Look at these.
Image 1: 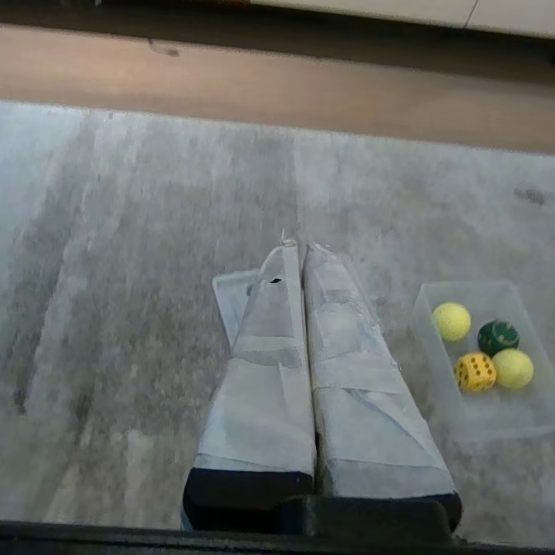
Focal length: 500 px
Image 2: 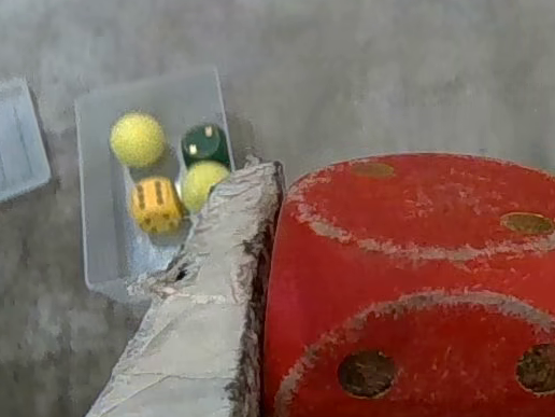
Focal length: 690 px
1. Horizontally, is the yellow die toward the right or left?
left
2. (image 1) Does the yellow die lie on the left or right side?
right
